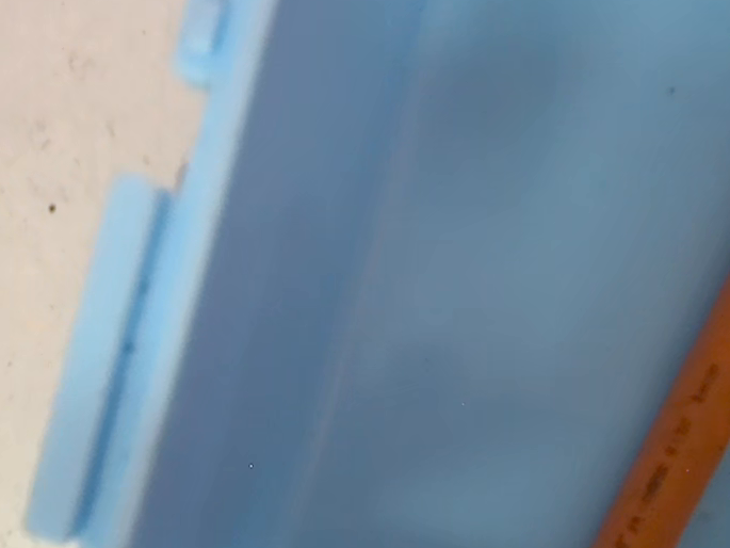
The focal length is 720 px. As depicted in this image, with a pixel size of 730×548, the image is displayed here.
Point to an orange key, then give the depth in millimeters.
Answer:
(690, 426), 117 millimeters

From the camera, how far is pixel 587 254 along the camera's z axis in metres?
0.128

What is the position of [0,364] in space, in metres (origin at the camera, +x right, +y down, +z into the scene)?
(-0.074, 0.017, 0.139)

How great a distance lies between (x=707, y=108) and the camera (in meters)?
0.130

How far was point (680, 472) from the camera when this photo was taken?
116 millimetres

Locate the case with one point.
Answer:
(269, 318)

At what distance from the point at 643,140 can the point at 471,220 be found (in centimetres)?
3.1

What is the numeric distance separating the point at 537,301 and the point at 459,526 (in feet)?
0.130

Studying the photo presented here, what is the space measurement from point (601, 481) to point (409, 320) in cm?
4.2

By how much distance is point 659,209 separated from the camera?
5.05 inches

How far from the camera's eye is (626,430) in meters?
0.124

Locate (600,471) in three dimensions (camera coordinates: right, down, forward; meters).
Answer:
(0.040, 0.033, 0.123)

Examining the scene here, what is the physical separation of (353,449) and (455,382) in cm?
2.2

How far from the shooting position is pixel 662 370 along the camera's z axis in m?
0.125

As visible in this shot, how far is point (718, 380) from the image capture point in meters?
0.118

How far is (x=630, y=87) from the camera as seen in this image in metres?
0.131
